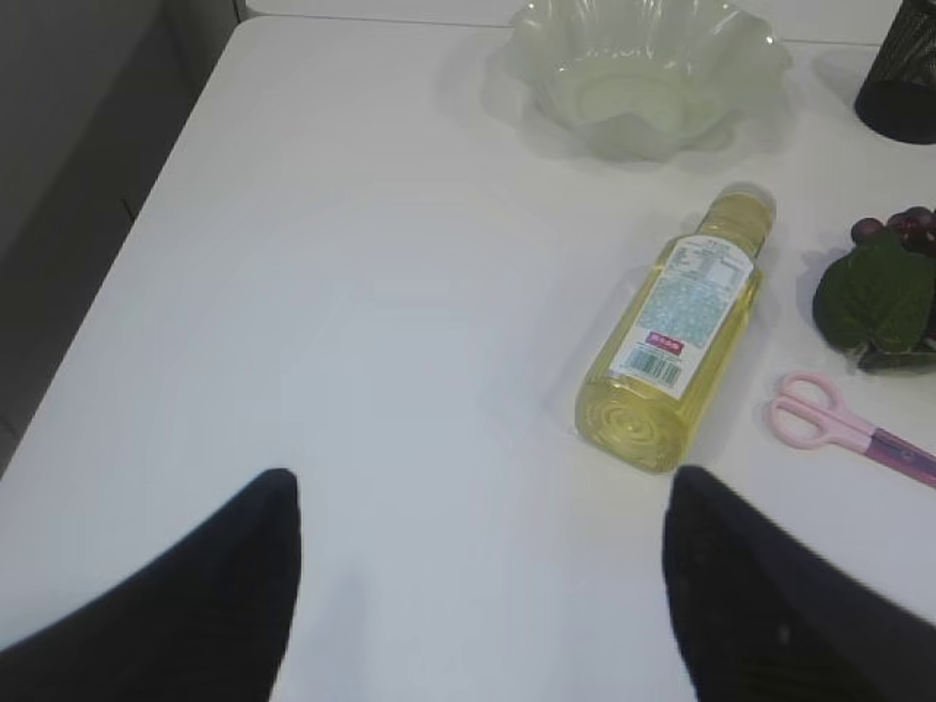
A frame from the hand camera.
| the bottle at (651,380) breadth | 5.7 centimeters. |
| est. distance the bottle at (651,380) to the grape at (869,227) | 19.7 centimeters. |
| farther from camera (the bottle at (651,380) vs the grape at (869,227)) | The grape. |
